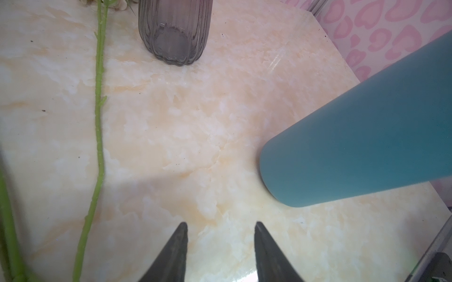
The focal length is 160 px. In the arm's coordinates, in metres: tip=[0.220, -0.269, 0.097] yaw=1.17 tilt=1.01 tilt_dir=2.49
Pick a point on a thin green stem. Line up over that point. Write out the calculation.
Thin green stem: pixel (101, 17)
Going straight down, the gripper lands at: (187, 232)
Offset right in the image ≈ -0.152 m
Offset up in the image ≈ 0.265 m
Image right, in the arm's axes = (cos(yaw), sin(yaw)) = (cos(1.17), sin(1.17)) = (0.390, 0.921)
Image up, in the arm's axes = (-sin(yaw), cos(yaw)) = (-0.921, 0.390)
Move = offset right * image right + offset up * image up = -0.152 * (0.390, 0.921) + 0.265 * (-0.921, 0.390) = (-0.303, -0.037) m
Goal = tip + move = (0.220, -0.269) + (-0.303, -0.037) = (-0.083, -0.306) m
Distance to move = sqrt((-0.303)^2 + (-0.037)^2) = 0.305 m
Already lined up (within 0.02 m)? 0.305 >= 0.02, so no
